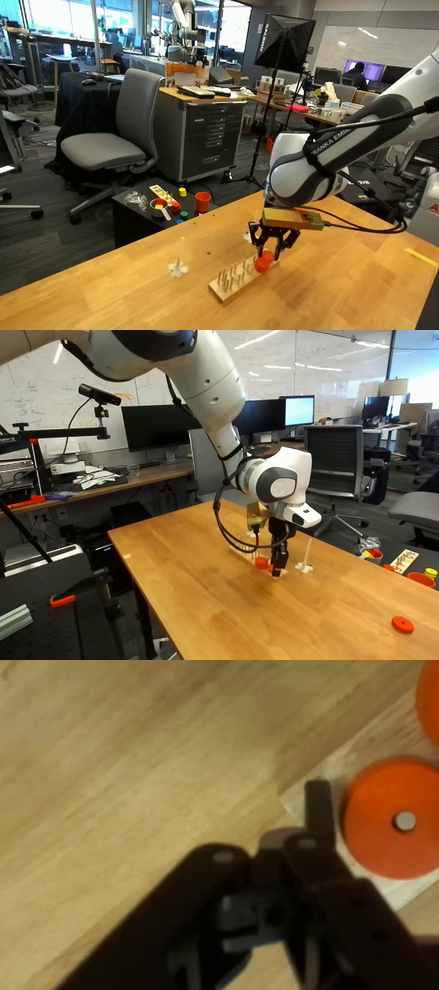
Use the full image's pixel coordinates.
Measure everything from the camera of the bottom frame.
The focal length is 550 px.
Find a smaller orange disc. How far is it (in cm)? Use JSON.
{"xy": [402, 856], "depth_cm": 16.1}
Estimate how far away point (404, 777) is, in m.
0.159
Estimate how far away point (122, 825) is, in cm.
18.4
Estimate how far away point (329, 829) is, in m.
0.134
